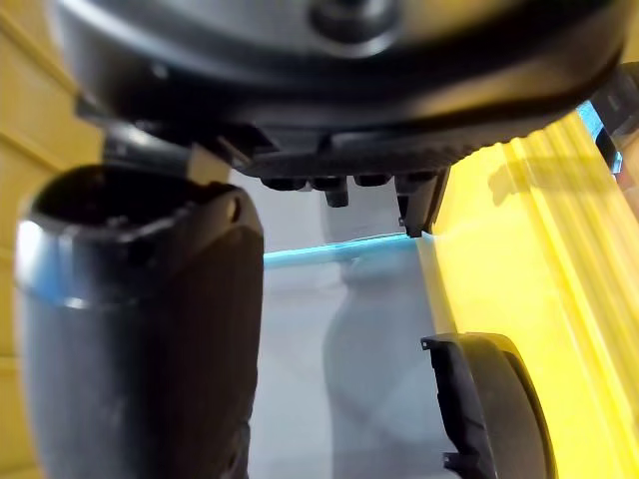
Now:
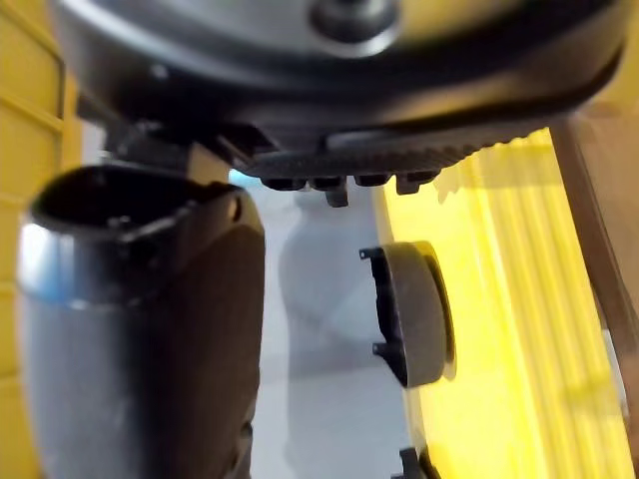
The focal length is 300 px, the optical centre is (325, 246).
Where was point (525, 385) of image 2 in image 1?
out of view
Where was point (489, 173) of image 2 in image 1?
[589, 277]
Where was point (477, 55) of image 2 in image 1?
on the gripper
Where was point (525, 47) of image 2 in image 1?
on the gripper
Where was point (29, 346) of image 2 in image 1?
on the gripper
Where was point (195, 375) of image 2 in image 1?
on the gripper
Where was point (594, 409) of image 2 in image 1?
out of view
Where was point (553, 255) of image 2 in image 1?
out of view
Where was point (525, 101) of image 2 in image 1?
on the gripper
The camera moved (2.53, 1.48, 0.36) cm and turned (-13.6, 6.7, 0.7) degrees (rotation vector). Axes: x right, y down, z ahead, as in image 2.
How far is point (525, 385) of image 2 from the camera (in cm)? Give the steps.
Match in image 1: out of view, so can't triangulate
Depth ≈ 14.0 cm
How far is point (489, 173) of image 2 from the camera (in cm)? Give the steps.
Match in image 1: (589, 277)
Lens distortion: small
With the camera's turn undone = (589, 277) rotated by (13.6, -6.7, -0.7) degrees = (533, 203)
Disparity in x = 533 - 489 = 44 px
Pixels from centre = 533 - 325 = 208 px
Depth = (focal length × move right - pixels from centre × move ahead) / disparity = (300 × 2.53 - 208 × 0.36) / 44 = (759 - 74.88) / 44 = 684.12 / 44 = 15.5 cm
